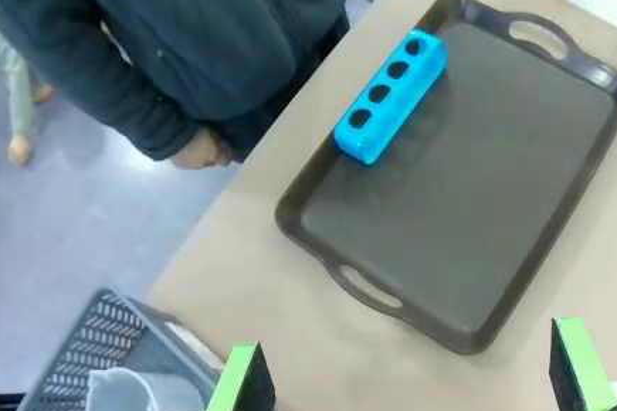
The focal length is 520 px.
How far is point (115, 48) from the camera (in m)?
0.583
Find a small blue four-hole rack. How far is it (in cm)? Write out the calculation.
Position in the image: (389, 98)
Edge pixels: (347, 155), (436, 37)
Size in the image = √((436 - 347)² + (155 - 37)²) = 148 px
Physical size ≈ 17.8 cm
Distance from the camera = focal length · physical size / size in the image = 520 · 17.8 / 148 = 62.5 cm
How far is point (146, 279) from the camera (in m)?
1.629
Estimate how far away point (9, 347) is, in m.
1.661
